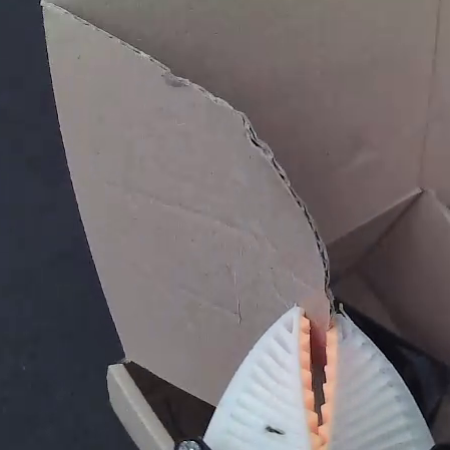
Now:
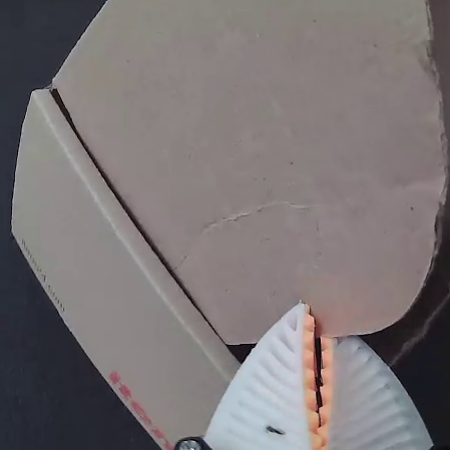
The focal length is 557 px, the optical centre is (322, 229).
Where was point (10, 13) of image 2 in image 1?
[44, 171]
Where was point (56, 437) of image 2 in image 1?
out of view
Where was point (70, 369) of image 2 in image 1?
out of view
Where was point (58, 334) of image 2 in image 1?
out of view
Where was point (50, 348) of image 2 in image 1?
out of view
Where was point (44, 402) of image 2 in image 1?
out of view
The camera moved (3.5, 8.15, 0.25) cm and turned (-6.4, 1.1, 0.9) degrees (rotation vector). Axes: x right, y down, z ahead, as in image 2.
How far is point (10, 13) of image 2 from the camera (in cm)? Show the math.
Same point in image 1: (44, 171)
Lens distortion: too large to triangulate
Depth by eye: about 29.1 cm
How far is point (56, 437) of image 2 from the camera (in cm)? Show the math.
Same point in image 1: out of view, so can't triangulate
Depth by eye: about 20.7 cm
